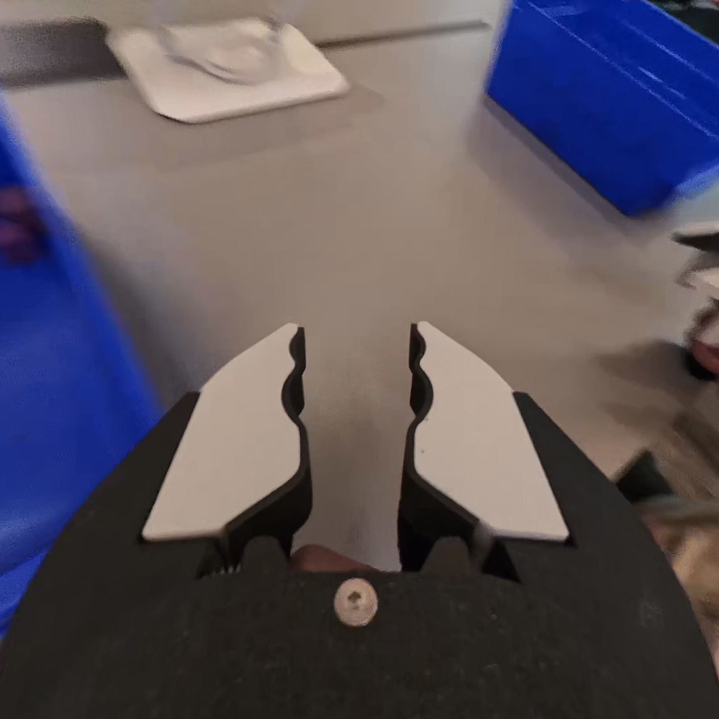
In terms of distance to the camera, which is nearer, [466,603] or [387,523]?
[466,603]

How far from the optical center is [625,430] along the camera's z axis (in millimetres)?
289

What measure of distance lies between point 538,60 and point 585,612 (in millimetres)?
552

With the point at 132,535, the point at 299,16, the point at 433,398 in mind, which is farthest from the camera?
the point at 299,16

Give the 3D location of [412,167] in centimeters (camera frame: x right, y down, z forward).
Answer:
(5.9, -21.2, 39.3)

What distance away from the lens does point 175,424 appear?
83 mm

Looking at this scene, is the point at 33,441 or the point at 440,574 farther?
the point at 33,441

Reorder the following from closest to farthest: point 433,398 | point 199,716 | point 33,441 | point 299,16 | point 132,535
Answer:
point 199,716 → point 132,535 → point 433,398 → point 33,441 → point 299,16

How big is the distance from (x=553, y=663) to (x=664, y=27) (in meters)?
0.722

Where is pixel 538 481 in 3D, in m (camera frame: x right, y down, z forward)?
(0.035, 0.024, 0.070)

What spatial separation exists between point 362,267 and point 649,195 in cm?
33.2

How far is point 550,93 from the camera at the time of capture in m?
0.416

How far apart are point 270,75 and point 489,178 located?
28.3 cm

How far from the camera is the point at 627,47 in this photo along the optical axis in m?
0.488

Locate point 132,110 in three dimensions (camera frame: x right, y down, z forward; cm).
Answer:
(-22.8, -25.0, 35.8)

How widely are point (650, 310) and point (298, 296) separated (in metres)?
0.345

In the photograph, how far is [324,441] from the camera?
0.810 ft

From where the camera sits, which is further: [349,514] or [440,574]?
[349,514]

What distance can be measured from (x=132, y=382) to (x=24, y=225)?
22.3 centimetres

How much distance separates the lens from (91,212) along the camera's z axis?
0.977 feet

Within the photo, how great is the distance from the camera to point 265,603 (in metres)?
0.050

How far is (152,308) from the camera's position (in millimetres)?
270

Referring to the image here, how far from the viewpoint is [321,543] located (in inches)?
8.67
